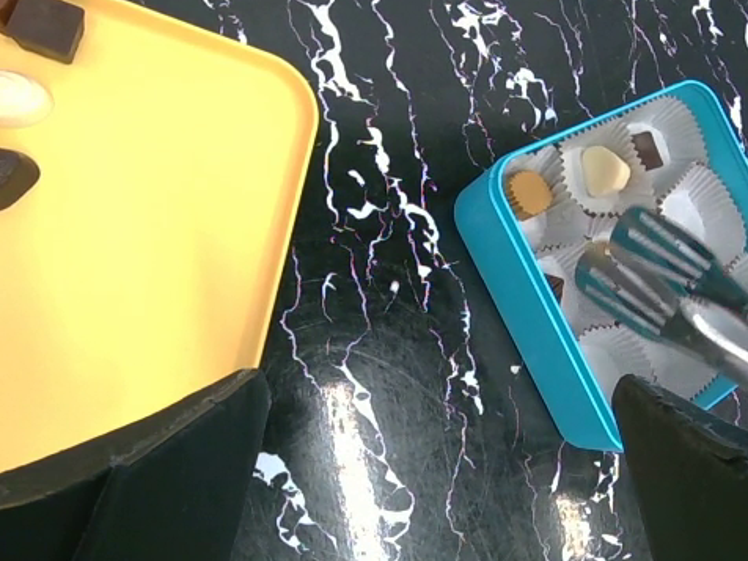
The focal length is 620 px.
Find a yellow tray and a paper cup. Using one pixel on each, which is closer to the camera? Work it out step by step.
Yellow tray: pixel (117, 291), depth ≈ 30.2 cm
Paper cup: pixel (700, 205), depth ≈ 41.8 cm
Comparison: 30.2 < 41.8
Answer: yellow tray
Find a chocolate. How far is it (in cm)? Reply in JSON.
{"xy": [46, 24], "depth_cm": 29.3}
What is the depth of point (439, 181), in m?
0.379
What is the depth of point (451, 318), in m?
0.368
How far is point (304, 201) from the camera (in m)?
0.346
